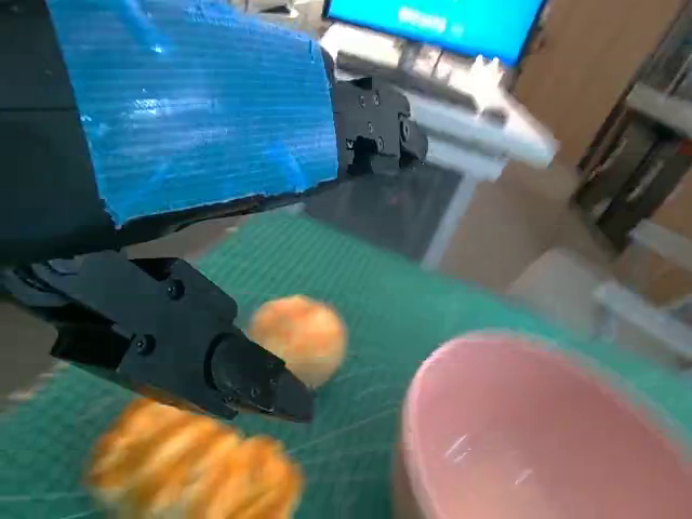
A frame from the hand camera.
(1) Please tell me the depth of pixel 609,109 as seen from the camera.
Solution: 133.8 inches
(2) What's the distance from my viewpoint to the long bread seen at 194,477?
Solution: 8.5 inches
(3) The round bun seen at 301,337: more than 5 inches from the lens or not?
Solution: Yep
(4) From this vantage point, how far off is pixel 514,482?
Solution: 12.1 inches
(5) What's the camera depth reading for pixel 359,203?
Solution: 63.5 inches
